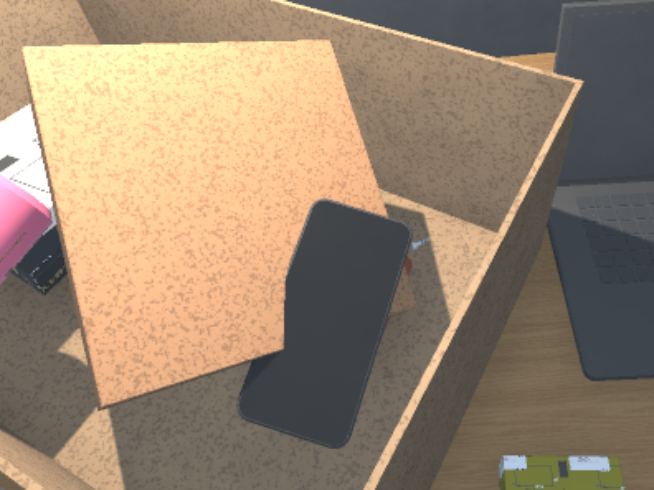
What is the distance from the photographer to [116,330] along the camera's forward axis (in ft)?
1.168

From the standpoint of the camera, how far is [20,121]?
62.4 cm

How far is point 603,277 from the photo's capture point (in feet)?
1.777

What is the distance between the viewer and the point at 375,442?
0.499 meters

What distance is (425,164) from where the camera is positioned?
58.3 centimetres

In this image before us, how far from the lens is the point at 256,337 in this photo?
1.258 ft

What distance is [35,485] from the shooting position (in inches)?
11.84

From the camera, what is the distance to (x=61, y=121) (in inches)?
14.83

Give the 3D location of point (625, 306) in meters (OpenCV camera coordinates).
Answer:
(0.283, 0.059, 0.523)

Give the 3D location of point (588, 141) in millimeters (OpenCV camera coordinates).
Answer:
(274, -108, 572)

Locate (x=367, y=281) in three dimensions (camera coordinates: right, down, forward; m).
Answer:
(0.029, 0.025, 0.396)

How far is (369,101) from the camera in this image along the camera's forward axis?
558 millimetres
